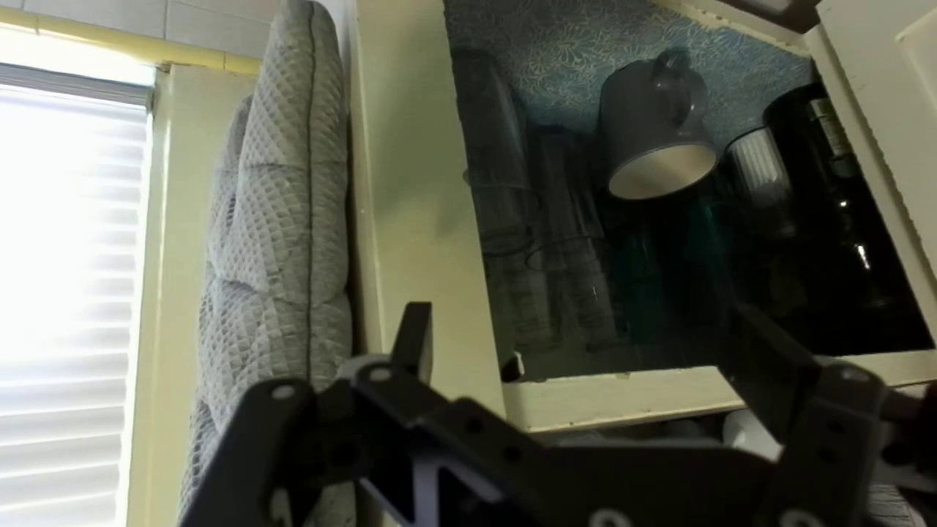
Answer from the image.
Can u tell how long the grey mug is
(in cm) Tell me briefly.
Maybe 12.7 cm.
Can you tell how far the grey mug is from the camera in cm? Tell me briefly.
About 46.7 cm from the camera.
